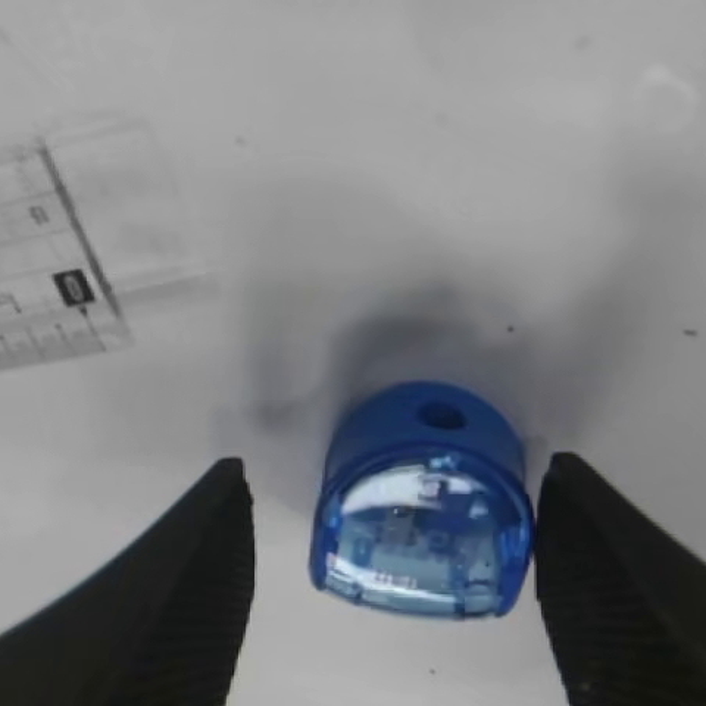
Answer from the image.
The sharpener at pixel (424, 505) is how far from the camera? (in cm) 11 centimetres.
How wide is the sharpener at pixel (424, 505) where the fingers would close on it? (in cm) 3 centimetres.
